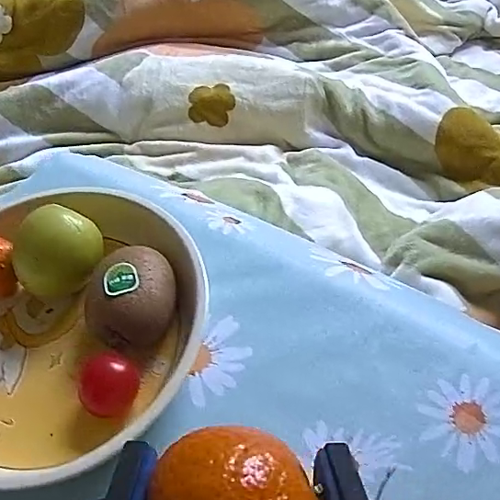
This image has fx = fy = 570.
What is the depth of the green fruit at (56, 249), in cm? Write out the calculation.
Physical span ≈ 5.3 cm
Edge pixels: (34, 294), (75, 212)
Span in the image = √((75 - 34)² + (294 - 212)²) = 92 px
Distance = focal length · physical span / span in the image = 570 · 5.3 / 92 = 32.8 cm
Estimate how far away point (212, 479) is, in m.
0.098
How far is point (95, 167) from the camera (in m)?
0.431
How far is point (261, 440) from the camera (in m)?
0.104
